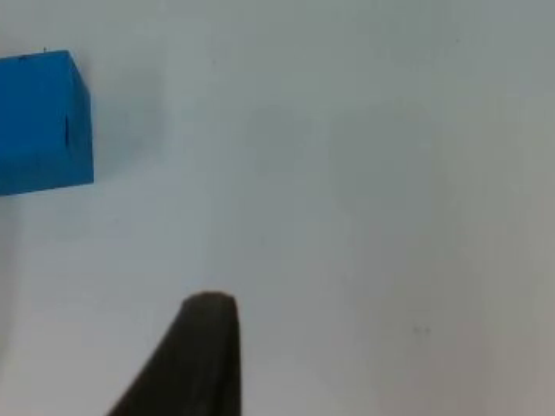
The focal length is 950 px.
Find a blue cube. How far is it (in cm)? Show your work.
Location: (25, 141)
Edge pixels: (14, 56), (31, 189)
Apparent size = √((31 - 14)² + (189 - 56)²) = 134 px
Actual size ≈ 6.5 cm
Depth = focal length × actual size / apparent size = 950 × 6.5 / 134 = 46.1 cm
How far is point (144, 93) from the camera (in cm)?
49.1
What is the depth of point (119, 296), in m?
0.45
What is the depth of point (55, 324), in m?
0.44
